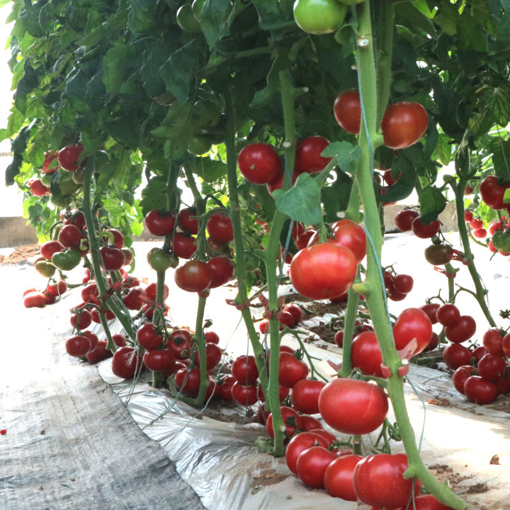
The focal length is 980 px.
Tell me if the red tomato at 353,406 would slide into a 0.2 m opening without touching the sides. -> Yes
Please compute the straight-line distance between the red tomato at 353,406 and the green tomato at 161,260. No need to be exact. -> 1.1 m
